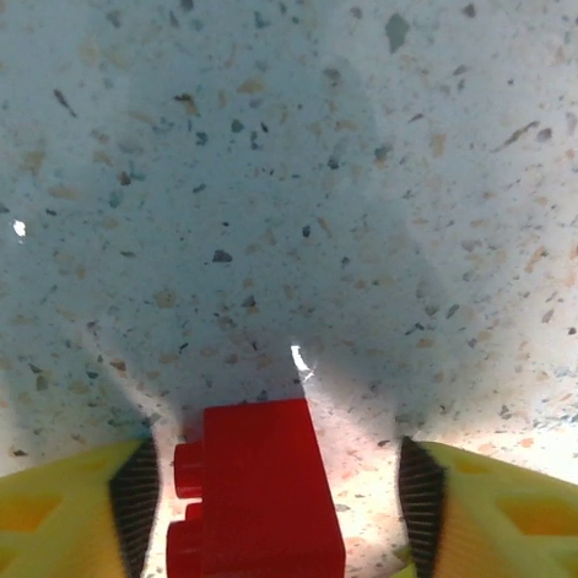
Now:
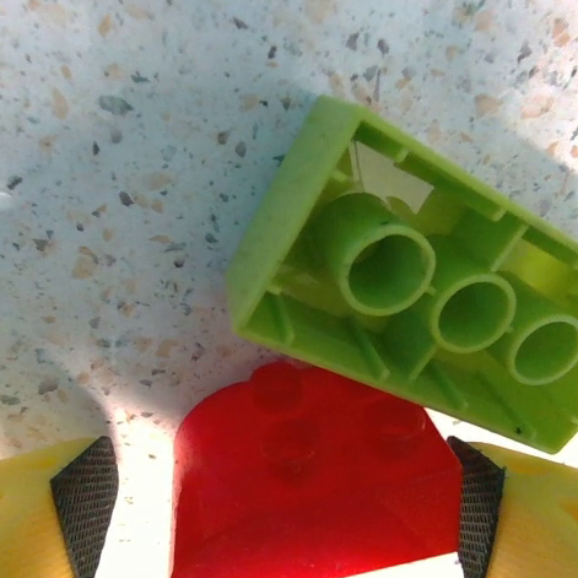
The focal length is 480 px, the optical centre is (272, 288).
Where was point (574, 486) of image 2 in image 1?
on the gripper
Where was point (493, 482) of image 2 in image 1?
on the gripper
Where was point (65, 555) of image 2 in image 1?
on the gripper
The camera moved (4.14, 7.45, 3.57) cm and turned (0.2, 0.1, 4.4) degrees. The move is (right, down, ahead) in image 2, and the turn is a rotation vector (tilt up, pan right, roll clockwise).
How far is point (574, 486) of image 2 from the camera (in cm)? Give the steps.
Same point in image 1: it moves with the camera, so can't triangulate
Estimated depth ≈ 7.0 cm
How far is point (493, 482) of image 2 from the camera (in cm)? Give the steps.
Same point in image 1: it moves with the camera, so can't triangulate
Estimated depth ≈ 7.3 cm
